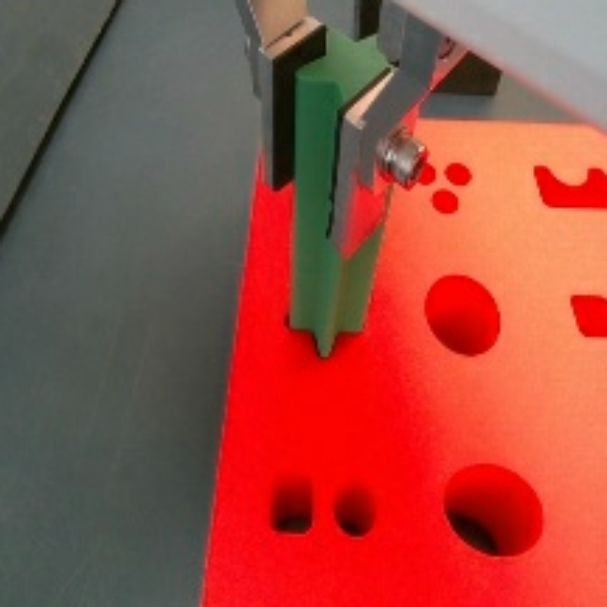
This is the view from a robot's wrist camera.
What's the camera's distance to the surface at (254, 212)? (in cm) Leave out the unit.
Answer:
24.0
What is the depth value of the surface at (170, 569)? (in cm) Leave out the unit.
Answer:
20.6
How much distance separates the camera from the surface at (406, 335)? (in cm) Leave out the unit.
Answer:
20.5
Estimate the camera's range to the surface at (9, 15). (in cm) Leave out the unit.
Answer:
33.3
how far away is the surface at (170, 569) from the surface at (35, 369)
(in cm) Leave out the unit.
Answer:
12.3
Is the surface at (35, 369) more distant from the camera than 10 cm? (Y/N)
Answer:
Y.
